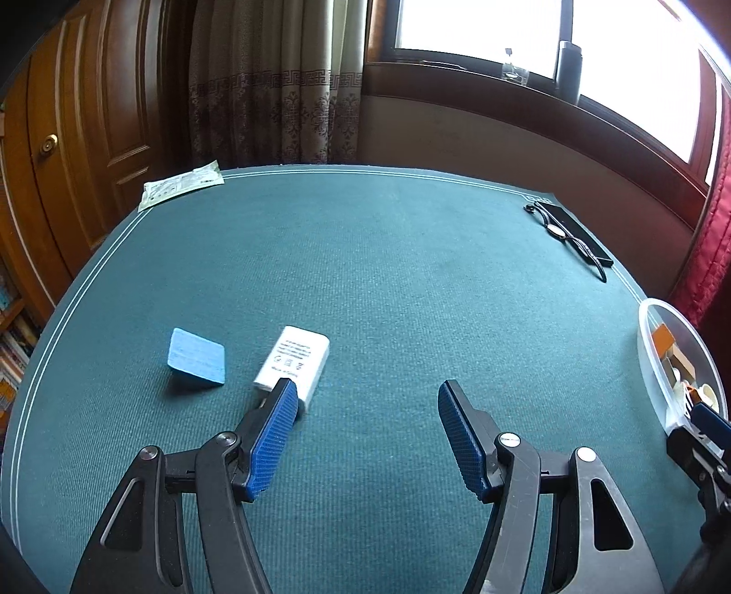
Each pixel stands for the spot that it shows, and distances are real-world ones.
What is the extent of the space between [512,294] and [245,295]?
229mm

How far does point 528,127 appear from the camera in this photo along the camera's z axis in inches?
19.46

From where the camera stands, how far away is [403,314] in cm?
20.5

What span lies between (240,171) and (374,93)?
52.3 cm

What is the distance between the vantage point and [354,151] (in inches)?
30.06

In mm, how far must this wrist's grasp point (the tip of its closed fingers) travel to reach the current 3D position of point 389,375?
41

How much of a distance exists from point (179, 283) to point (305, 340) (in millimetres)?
145

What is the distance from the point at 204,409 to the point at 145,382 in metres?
0.055

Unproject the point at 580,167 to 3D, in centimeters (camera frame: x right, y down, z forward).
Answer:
(53.0, -34.9, 47.4)

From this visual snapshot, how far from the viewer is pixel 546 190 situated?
565 millimetres

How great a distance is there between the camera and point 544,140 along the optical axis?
49.2 centimetres

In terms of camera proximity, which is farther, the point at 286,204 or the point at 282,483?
the point at 286,204

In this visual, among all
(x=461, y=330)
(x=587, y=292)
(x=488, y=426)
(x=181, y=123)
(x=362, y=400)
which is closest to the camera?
(x=488, y=426)

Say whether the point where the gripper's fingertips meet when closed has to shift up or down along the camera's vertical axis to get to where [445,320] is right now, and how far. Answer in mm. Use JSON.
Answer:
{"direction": "up", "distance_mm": 26}

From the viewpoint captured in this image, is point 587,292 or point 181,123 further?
point 181,123

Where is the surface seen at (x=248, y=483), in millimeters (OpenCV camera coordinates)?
(-32, 47, 61)

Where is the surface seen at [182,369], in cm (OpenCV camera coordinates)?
(-10.3, 3.4, 13.1)

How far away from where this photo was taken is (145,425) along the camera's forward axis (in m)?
0.122

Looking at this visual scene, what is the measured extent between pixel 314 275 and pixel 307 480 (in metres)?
0.155

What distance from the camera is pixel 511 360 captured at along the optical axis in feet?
0.597

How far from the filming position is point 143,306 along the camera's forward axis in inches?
7.30

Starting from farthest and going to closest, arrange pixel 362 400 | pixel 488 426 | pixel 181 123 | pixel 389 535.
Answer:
pixel 181 123 > pixel 362 400 > pixel 389 535 > pixel 488 426

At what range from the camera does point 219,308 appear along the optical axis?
0.635 feet

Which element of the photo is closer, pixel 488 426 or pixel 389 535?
pixel 488 426

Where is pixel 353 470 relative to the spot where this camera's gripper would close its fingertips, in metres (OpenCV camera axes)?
(-0.006, 0.047, -0.004)

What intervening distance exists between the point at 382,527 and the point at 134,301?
254 mm

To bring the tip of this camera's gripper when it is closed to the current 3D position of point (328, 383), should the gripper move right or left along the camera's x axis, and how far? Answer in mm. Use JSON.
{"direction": "left", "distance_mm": 22}
